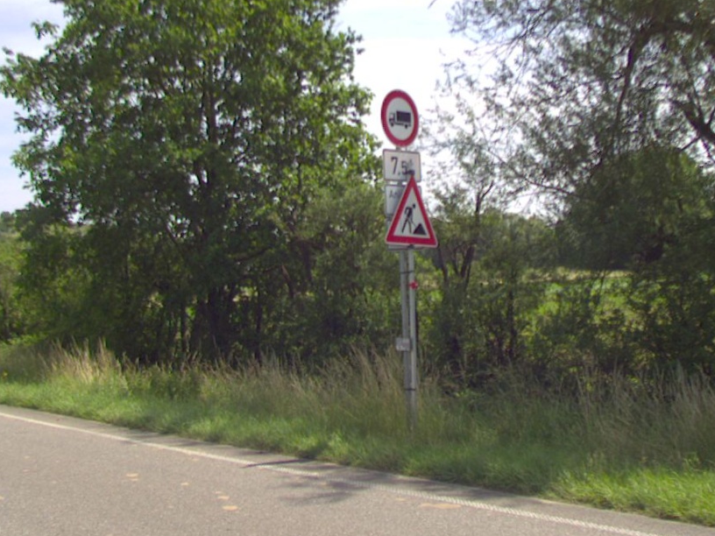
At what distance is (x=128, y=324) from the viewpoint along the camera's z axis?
2460 centimetres

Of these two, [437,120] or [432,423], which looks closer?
[432,423]

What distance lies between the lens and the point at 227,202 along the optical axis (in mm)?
20890

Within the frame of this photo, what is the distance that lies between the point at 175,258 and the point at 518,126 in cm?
1514

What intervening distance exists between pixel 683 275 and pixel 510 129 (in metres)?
4.96

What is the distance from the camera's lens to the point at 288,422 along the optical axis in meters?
10.8

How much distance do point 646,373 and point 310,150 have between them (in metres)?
8.82

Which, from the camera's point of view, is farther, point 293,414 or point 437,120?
point 437,120

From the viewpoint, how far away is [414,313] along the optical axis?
58.1ft

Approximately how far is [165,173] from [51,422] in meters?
9.89

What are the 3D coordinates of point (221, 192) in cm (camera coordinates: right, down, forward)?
(-351, -188, 2246)

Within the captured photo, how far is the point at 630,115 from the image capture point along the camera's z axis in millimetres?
14027

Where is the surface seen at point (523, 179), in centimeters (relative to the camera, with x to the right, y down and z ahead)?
(273, -141, 1455)

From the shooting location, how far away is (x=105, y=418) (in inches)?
450

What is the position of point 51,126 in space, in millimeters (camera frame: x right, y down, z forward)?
(-8496, -3821, 24136)

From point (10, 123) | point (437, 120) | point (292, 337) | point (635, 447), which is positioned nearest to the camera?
point (635, 447)

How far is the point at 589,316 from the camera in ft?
46.0

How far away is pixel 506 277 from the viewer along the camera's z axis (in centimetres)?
1789

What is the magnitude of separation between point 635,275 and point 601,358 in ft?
6.31

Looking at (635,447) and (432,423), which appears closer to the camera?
(635,447)

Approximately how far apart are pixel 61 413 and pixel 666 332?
9422 mm

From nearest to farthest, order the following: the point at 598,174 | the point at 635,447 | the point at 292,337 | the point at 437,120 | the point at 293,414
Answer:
1. the point at 635,447
2. the point at 293,414
3. the point at 598,174
4. the point at 437,120
5. the point at 292,337

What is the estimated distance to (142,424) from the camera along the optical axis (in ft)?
35.2
